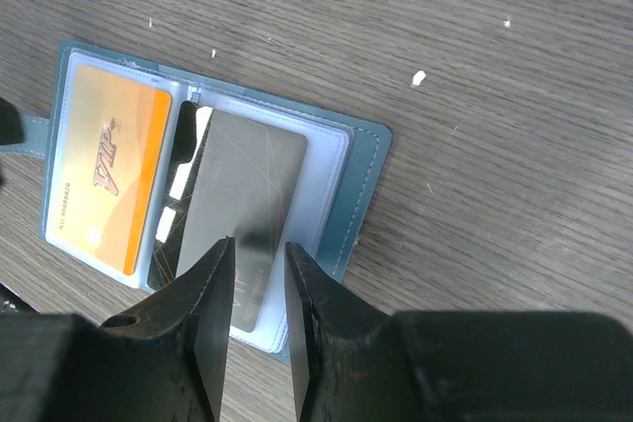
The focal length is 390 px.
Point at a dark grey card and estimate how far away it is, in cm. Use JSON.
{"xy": [250, 178], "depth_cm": 15.1}
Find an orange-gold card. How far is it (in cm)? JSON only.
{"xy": [109, 178], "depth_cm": 17.8}
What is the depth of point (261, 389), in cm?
17.6
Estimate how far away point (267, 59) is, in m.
0.15
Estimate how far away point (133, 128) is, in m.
0.17
